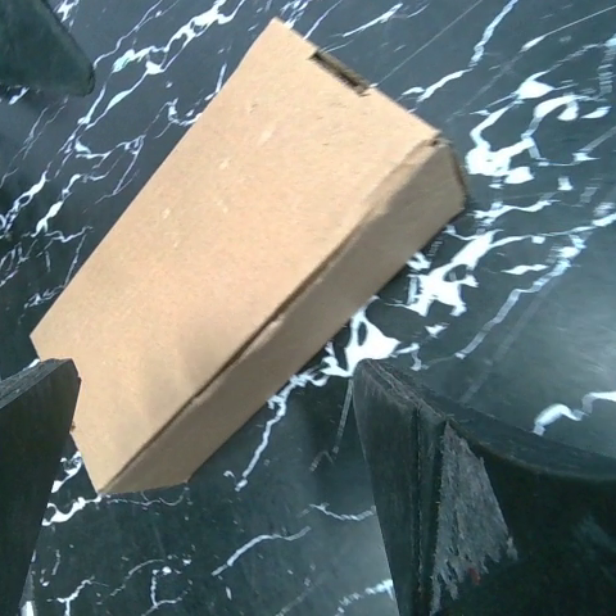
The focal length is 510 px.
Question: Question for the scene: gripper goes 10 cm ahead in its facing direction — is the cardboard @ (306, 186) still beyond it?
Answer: No.

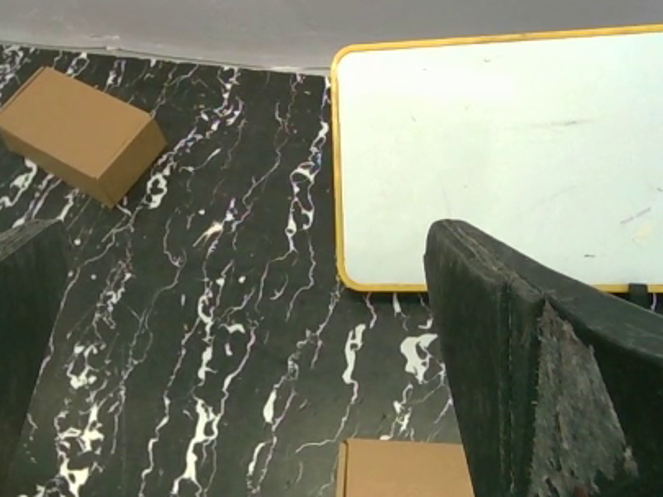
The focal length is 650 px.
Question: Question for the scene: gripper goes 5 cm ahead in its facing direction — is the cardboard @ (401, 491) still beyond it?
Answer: No.

